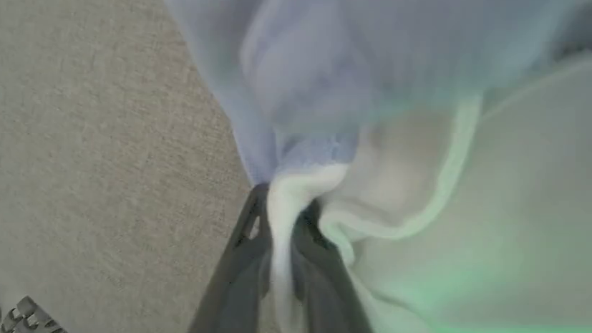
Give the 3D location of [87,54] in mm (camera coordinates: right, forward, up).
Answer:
(-86, 137, 46)

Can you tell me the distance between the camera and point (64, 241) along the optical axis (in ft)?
0.50

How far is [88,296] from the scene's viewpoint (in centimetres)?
15.1

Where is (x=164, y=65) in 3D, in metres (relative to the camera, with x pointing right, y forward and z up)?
(-0.047, 0.123, 0.036)

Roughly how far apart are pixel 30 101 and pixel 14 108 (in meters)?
0.01

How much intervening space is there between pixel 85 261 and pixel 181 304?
55 mm

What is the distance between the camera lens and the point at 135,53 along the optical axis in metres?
0.13

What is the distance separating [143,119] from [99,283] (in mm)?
76

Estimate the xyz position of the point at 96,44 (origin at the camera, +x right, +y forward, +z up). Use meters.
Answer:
(-0.081, 0.135, 0.049)

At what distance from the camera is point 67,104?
143 mm

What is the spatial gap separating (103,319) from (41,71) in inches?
4.54

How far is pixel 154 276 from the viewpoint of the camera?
0.428 ft

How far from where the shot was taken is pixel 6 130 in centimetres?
16.3

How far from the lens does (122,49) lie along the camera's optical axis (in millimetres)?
129

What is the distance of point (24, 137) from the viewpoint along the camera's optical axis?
0.16 metres

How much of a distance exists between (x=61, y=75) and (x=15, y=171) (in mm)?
60

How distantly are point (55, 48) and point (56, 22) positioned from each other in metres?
0.01

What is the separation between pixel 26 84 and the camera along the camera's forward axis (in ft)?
0.50
